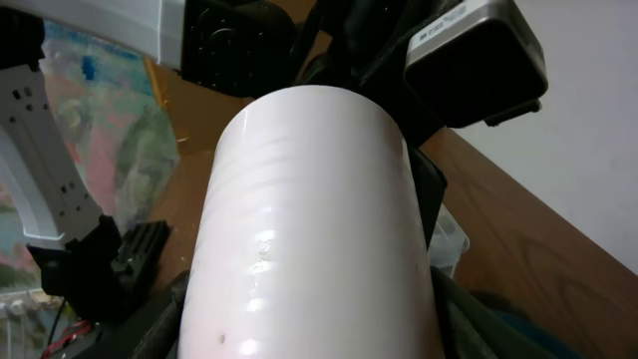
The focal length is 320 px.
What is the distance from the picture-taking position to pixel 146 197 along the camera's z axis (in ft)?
3.455

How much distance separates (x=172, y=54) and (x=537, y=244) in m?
0.588

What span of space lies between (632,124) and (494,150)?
1.017 ft

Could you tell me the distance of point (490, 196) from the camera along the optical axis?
2.137 feet

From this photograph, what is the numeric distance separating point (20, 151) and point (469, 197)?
0.692m

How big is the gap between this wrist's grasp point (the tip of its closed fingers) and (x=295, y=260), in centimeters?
3.2

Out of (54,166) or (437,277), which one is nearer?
(437,277)

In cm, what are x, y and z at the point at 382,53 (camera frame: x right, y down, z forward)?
(3.9, -7.3, 18.9)

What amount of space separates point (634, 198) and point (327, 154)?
1.921 ft

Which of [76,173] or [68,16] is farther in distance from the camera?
[76,173]

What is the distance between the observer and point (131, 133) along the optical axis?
37.18 inches

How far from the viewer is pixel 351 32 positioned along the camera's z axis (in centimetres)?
20.0

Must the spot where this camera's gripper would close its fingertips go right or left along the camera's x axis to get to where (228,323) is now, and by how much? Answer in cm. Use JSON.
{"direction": "left", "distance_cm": 1.7}

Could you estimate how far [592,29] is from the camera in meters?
0.493

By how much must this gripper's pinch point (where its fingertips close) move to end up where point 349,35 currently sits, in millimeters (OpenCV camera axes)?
(21, -124, 107)

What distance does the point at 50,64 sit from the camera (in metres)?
0.838

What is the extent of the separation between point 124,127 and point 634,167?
1.122 meters

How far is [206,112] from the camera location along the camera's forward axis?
91.3 centimetres

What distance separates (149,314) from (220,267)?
19 millimetres

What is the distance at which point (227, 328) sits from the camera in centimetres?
6.4

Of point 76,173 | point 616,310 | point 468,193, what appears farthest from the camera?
point 468,193

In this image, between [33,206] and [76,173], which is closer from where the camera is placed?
[33,206]

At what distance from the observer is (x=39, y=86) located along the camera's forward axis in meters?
0.321

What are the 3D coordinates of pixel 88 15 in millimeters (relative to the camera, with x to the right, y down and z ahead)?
(-151, -108, 213)

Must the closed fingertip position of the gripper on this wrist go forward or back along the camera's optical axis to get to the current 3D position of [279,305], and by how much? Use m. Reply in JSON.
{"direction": "back", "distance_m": 0.031}

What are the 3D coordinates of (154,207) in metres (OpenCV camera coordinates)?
(-0.366, 0.068, 0.727)

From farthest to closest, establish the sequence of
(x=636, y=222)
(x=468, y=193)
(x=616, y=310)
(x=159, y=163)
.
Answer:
1. (x=159, y=163)
2. (x=468, y=193)
3. (x=636, y=222)
4. (x=616, y=310)
